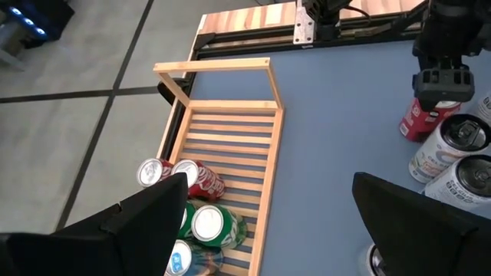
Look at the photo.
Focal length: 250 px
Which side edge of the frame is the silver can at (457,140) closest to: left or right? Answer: right
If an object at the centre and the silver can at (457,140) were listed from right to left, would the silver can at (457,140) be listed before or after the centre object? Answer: before
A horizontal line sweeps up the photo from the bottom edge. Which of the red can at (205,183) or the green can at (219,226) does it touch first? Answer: the green can
